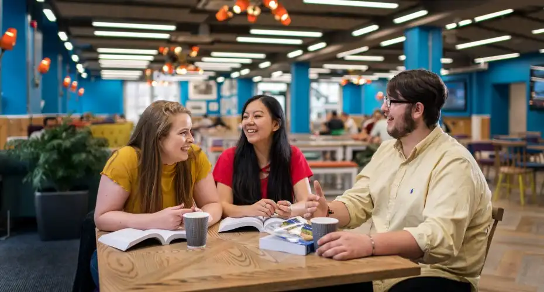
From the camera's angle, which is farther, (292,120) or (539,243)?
(292,120)

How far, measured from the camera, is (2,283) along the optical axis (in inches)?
138

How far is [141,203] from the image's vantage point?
2008mm

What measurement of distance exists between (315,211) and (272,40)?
1150 cm

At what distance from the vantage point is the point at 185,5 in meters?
9.04

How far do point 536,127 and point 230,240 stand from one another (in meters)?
16.0

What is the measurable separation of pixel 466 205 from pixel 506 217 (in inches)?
193

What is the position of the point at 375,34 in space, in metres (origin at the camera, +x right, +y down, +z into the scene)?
(2.29, -2.47, 11.09)

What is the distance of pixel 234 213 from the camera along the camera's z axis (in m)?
2.32

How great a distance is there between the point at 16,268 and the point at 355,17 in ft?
27.2

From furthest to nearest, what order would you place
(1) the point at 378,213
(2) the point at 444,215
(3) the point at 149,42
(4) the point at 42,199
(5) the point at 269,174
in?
(3) the point at 149,42
(4) the point at 42,199
(5) the point at 269,174
(1) the point at 378,213
(2) the point at 444,215

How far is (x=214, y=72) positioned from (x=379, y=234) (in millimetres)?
22089

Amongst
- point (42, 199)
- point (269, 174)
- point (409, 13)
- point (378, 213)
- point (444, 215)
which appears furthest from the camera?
point (409, 13)

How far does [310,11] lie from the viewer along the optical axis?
970 centimetres

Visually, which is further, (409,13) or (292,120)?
(292,120)

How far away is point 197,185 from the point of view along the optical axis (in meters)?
2.23

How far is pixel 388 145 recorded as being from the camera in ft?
6.98

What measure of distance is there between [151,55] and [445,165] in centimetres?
1558

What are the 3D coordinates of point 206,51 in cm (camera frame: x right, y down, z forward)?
(-203, -294, 1558)

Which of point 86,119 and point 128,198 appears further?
point 86,119

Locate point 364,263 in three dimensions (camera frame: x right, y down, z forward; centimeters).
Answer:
(26, 34, 144)

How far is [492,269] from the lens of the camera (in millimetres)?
3885

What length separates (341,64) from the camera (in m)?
18.9
